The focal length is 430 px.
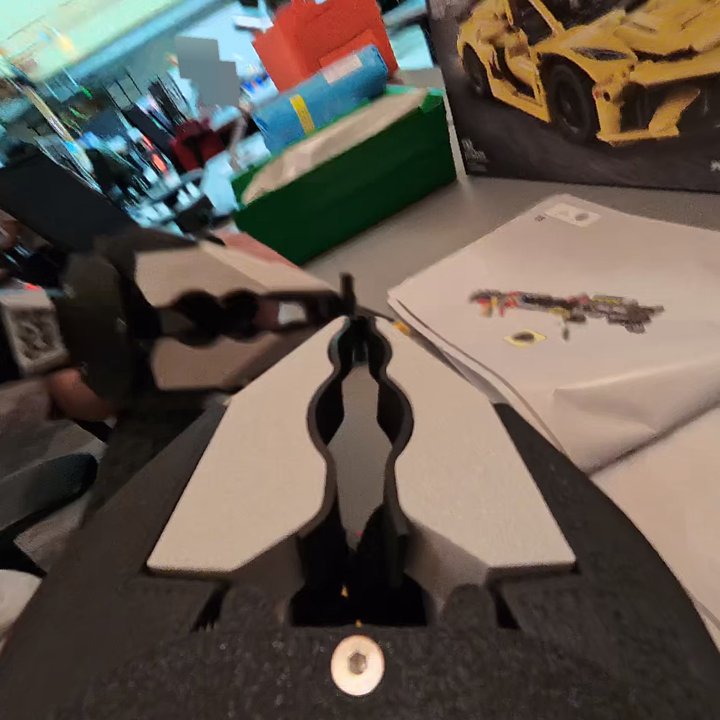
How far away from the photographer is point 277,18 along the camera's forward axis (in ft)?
3.975

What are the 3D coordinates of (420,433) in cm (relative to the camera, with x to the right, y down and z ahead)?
(1.2, 1.5, 8.7)

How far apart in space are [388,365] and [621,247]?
0.299 m

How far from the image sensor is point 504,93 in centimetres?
43.0

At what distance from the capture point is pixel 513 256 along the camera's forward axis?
14.81 inches

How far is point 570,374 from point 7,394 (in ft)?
1.469

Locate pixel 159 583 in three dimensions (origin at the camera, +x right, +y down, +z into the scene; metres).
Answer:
(-0.029, 0.032, 0.062)

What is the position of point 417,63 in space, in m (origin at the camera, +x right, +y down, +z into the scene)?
(0.556, -2.823, 4.163)

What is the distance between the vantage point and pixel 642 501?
0.624ft

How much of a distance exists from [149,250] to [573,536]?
0.660 ft

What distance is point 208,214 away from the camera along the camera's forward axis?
932mm

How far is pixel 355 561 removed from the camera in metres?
0.224

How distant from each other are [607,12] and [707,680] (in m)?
0.416

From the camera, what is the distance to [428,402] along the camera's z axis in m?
0.095

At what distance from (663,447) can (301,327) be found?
178 mm

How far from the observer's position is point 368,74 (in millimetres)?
1140

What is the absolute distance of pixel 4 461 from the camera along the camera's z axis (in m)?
0.415
